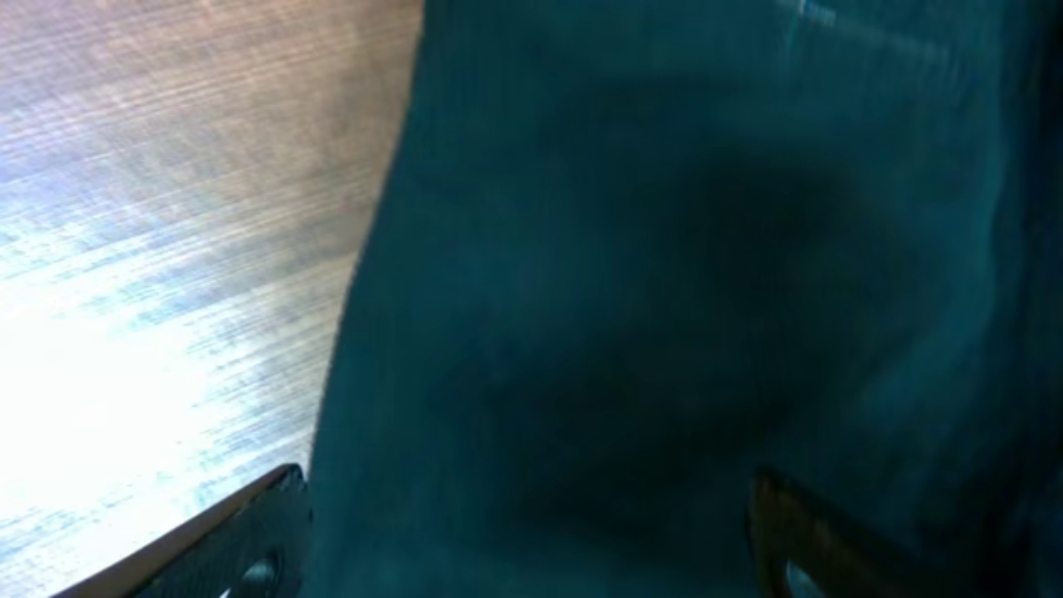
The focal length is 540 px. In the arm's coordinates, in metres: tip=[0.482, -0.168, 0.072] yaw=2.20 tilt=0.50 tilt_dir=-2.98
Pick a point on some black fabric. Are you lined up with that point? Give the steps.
Black fabric: pixel (706, 279)
Spot straight below the gripper: (469, 402)
Offset right in the picture ≈ 0.084 m
Offset up in the picture ≈ 0.040 m
Picture right, in the arm's axes = (cos(yaw), sin(yaw)) = (cos(2.20), sin(2.20)) = (-0.589, 0.808)
Picture up, in the arm's axes = (-sin(yaw), cos(yaw)) = (-0.808, -0.589)
Move = offset right × picture right + offset up × picture up = 0.084 × (-0.589, 0.808) + 0.040 × (-0.808, -0.589) = (-0.082, 0.044) m
Goal = tip + move = (0.482, -0.168) + (-0.082, 0.044) = (0.400, -0.124) m
Distance to move = √((-0.082)² + 0.044²) = 0.093 m
Lined up (within 0.02 m)? 0.093 ≥ 0.02, so no
